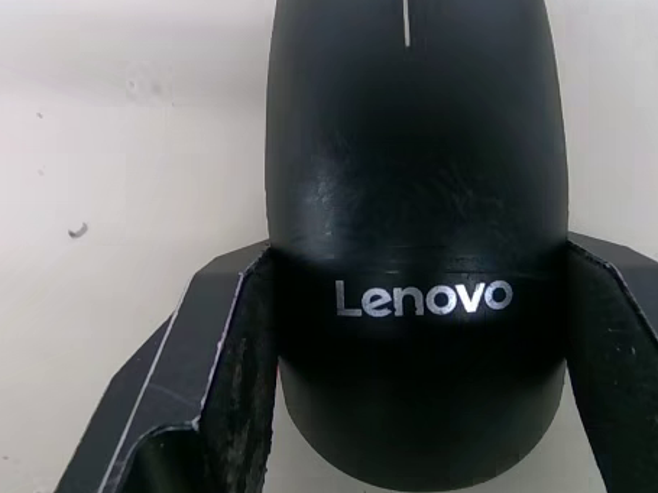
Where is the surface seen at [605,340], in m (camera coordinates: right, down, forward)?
(0.037, 0.012, 0.073)

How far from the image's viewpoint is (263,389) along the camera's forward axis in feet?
0.265

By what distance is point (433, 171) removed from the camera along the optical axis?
0.084 m

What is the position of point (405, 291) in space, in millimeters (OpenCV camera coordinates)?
(11, 6, 79)

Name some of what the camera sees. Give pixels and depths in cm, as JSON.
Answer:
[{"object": "mouse cover", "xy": [412, 136], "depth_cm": 8.6}]

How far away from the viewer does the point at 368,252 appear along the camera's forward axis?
8.2 cm

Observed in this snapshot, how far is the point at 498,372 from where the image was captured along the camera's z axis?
80 mm

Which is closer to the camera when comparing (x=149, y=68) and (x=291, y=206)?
(x=291, y=206)

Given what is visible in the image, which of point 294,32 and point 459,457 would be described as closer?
point 459,457

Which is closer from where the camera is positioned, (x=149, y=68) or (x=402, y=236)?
(x=402, y=236)

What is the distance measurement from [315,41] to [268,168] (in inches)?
0.95

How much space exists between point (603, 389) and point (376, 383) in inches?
1.21

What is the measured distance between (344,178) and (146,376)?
0.041 m

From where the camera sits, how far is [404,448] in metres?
0.083

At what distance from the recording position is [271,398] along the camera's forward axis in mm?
84

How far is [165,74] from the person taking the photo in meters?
0.132

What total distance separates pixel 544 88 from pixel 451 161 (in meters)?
0.028

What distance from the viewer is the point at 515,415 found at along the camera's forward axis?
0.083 meters
